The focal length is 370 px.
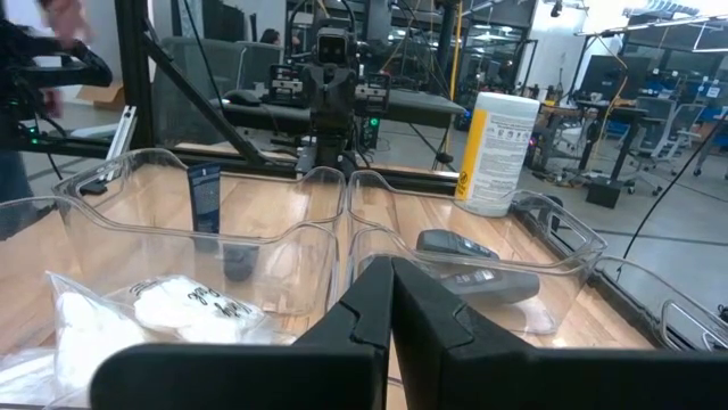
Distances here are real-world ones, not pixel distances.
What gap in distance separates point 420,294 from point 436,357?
0.059 feet

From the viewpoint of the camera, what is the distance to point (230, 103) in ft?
3.78

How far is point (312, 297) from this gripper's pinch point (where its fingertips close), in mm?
259

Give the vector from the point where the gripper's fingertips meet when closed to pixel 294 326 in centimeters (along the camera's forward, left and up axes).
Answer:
(23.7, 7.4, -9.1)

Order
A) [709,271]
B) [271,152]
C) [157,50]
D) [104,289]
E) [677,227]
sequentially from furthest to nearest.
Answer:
1. [677,227]
2. [709,271]
3. [271,152]
4. [157,50]
5. [104,289]

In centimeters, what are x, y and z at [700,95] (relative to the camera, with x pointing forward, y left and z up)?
(463.0, -430.3, 145.1)

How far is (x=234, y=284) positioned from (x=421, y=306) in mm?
302

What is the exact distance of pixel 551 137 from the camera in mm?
4556

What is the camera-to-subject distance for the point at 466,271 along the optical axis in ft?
1.09

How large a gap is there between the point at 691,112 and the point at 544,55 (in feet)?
6.51

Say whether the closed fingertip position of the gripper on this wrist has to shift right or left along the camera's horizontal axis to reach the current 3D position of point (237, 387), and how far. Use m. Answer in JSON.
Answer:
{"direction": "left", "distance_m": 0.022}

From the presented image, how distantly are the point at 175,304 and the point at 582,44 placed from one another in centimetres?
559.8

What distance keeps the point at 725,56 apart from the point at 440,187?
587.7 cm

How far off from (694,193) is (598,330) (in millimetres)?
6386

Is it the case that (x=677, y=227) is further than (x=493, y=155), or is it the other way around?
(x=677, y=227)

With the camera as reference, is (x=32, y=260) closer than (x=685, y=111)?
Yes

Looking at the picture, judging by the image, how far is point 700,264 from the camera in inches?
116.56

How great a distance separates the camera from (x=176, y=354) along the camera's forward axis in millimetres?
35

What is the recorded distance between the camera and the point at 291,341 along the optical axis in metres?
0.33

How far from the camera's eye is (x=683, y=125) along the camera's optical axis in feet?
15.29

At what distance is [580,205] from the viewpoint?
13.398ft

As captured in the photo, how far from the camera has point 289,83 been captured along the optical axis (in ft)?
1.91

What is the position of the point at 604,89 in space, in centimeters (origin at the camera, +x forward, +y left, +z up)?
(452.7, -302.0, 148.8)

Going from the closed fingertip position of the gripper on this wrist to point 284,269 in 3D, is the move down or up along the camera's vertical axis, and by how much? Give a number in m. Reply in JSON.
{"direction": "down", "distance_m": 0.036}

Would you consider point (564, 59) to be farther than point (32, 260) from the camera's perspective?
Yes

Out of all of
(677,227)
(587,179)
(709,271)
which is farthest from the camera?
(587,179)

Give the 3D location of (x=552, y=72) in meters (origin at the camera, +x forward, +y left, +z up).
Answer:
(4.680, -2.445, 1.754)
